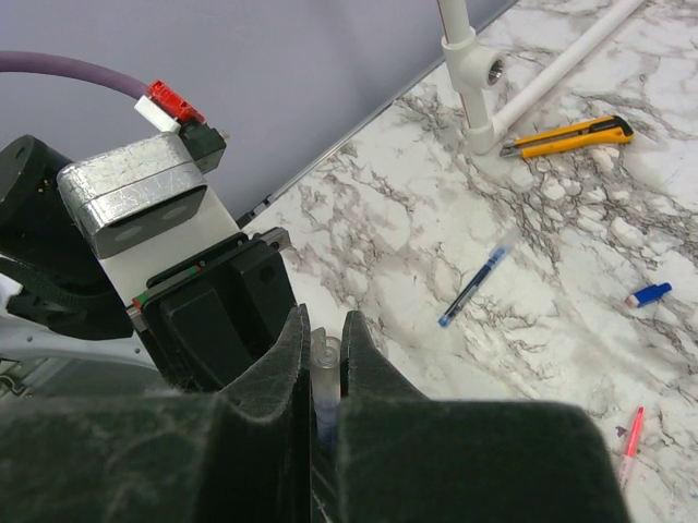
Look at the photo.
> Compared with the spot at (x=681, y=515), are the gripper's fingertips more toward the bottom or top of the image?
top
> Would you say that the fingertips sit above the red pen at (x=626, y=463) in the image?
yes
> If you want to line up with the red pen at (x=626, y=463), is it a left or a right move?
right
